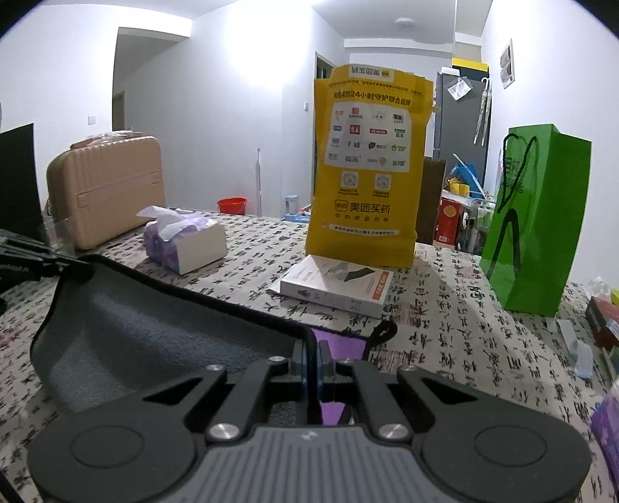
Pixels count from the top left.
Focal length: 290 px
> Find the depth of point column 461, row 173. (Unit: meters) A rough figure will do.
2.16 m.
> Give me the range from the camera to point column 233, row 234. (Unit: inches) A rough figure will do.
23 in.
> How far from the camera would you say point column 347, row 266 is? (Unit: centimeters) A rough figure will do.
40 cm.
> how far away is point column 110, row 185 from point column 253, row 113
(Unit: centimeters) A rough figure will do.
246 cm.
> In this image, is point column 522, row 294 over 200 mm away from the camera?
Yes.
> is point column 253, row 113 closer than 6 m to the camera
Yes.
